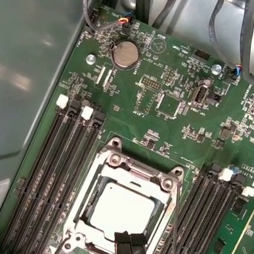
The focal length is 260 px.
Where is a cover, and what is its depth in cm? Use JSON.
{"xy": [82, 208], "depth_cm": 20.7}
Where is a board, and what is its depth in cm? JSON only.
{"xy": [166, 67], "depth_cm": 20.8}
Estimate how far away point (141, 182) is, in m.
0.205
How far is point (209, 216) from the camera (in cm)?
20.8
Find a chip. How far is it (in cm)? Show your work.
Location: (124, 208)
Edge pixels: (96, 203), (146, 226)
Size in pixels = √((146 - 96)² + (226 - 203)²) = 55 px
Actual size ≈ 4.4 cm
Distance = focal length · actual size / size in pixels = 260 · 4.4 / 55 = 20.8 cm
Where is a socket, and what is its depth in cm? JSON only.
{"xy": [142, 166], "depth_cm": 20.6}
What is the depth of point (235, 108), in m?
0.209
